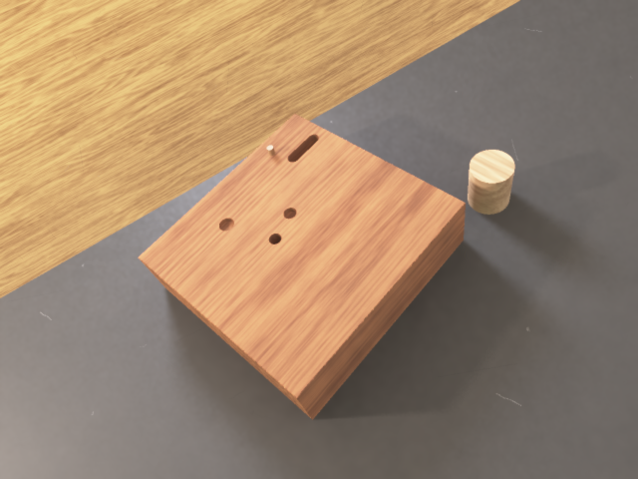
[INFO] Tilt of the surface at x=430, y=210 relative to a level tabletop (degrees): 0
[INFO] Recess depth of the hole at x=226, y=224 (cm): 0.4
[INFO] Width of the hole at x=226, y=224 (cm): 1.3
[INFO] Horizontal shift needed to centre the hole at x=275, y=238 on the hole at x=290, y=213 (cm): 2.6
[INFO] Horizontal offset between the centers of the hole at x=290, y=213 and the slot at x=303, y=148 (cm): 7.0
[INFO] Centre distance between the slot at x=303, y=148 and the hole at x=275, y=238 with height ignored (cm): 9.6
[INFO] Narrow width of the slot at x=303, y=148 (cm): 1.0
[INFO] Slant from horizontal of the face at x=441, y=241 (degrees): 90
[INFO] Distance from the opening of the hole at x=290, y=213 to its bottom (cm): 0.5
